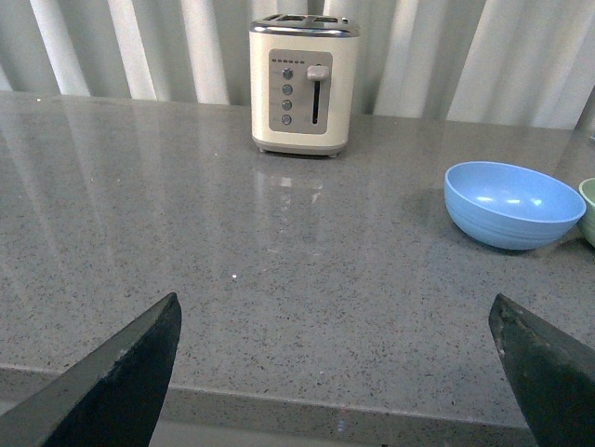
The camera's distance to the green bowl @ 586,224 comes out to 38 cm.
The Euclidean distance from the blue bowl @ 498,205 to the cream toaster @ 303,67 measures 30 cm.
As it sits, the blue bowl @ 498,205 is 6 cm tall.
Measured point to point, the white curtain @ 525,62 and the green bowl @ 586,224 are 49 cm apart.
